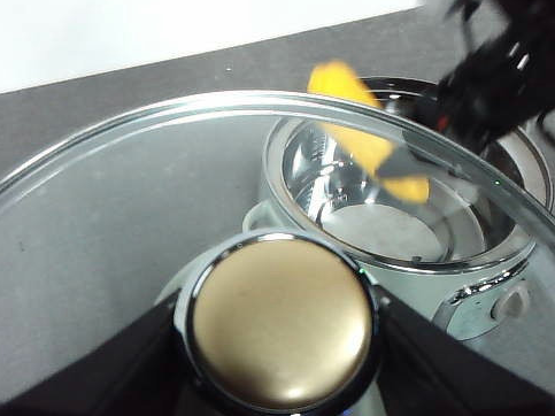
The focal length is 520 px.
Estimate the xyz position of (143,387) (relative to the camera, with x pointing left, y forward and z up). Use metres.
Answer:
(0.024, 0.095, -0.032)

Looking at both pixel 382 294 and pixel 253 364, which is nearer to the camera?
pixel 253 364

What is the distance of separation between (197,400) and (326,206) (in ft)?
1.388

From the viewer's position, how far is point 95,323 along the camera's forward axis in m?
0.506

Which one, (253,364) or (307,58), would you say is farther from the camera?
(307,58)

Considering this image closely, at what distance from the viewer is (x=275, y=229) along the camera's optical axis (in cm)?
11.5

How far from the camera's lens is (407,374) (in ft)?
0.325

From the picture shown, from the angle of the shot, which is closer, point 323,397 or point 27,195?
point 323,397

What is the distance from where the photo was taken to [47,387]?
0.276ft

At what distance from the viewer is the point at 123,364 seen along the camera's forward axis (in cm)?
9.1

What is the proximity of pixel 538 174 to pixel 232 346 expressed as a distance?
0.424m

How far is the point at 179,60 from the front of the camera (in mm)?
794

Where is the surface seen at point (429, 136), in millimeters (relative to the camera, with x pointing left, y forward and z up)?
(-59, 202, 28)

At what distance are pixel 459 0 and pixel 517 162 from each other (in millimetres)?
194

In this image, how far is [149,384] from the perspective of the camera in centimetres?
9.8

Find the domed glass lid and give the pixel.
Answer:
(76, 220)

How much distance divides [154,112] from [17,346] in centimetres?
37.7

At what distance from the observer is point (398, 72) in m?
0.771
